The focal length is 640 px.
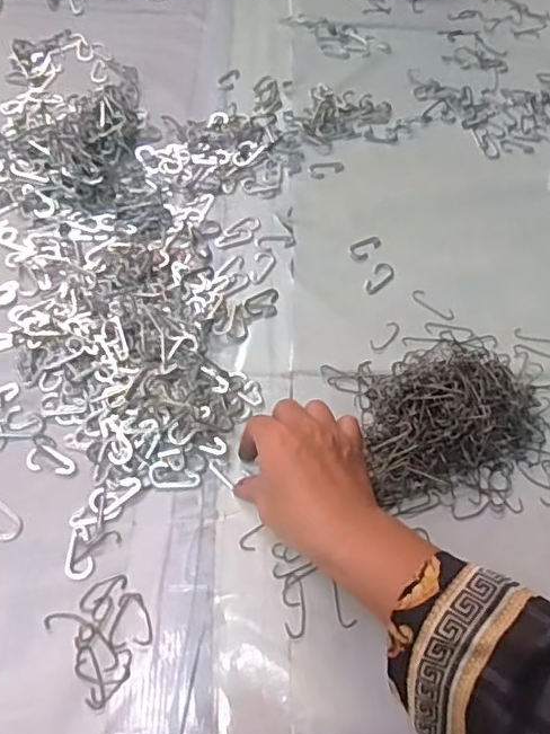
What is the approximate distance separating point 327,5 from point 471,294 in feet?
1.554

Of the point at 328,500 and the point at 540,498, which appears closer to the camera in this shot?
the point at 328,500

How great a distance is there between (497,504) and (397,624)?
0.527 feet

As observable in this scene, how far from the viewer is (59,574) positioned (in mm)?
425

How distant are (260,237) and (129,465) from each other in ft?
0.815

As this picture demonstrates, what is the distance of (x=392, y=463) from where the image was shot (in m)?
0.462

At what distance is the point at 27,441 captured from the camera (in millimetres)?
477

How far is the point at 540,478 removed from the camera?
47.4 centimetres

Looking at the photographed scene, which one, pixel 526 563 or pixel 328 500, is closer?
pixel 328 500

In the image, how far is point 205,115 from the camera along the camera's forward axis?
26.83 inches

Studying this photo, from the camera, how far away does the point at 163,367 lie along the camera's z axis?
0.494m

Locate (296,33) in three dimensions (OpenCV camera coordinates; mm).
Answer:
(27, -402, 775)

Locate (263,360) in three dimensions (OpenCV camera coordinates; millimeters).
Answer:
(-9, -5, 522)

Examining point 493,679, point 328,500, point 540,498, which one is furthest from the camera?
point 540,498

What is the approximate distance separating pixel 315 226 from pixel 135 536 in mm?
326

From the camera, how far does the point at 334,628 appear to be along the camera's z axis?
0.412m

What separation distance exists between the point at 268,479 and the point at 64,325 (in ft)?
0.754

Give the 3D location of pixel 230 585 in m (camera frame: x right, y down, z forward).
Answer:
(-0.029, 0.144, 0.424)

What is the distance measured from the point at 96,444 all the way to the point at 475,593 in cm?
27.9

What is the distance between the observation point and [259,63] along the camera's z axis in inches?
29.12

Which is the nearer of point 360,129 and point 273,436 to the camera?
point 273,436

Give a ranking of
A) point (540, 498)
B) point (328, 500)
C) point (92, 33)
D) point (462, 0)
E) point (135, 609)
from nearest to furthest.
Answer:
1. point (328, 500)
2. point (135, 609)
3. point (540, 498)
4. point (92, 33)
5. point (462, 0)

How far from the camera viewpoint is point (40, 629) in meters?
0.407
